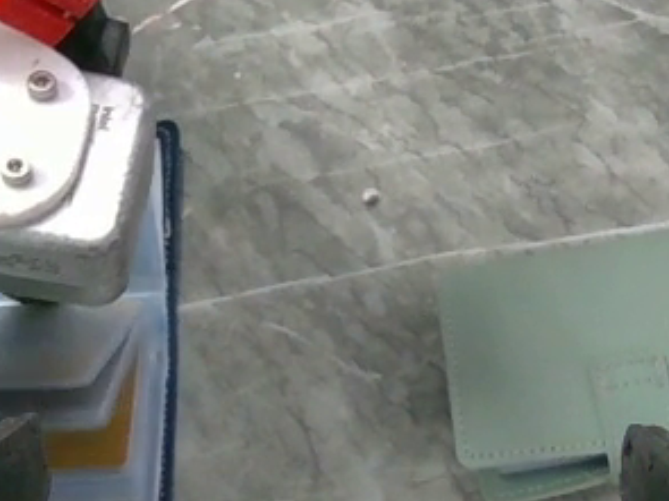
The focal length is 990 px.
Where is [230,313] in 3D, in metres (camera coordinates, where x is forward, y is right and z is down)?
(0.351, -0.037, 0.023)

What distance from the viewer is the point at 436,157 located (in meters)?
0.357

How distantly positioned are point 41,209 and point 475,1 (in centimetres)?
23.6

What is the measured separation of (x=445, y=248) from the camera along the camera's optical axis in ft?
1.127

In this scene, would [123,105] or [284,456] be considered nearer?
[123,105]

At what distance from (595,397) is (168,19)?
0.230 m

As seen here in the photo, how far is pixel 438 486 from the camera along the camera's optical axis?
1.030 feet

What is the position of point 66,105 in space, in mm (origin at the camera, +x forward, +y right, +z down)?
(192, -51, -27)

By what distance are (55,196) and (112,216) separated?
0.011 m

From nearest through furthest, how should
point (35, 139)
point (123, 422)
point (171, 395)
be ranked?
1. point (35, 139)
2. point (123, 422)
3. point (171, 395)

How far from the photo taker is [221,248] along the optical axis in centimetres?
36.1

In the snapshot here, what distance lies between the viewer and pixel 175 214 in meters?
0.367

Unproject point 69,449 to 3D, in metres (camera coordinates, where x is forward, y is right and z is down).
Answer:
(0.317, -0.086, 0.065)

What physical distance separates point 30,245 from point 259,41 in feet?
0.720

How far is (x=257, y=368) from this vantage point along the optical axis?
34.1 cm

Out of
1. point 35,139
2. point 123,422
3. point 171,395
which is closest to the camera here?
point 35,139

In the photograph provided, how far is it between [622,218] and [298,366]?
122mm

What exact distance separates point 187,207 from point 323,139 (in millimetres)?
56

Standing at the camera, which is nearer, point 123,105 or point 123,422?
point 123,105

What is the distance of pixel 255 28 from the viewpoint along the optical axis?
0.393m

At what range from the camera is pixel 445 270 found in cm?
34.1

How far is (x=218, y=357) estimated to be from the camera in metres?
0.346
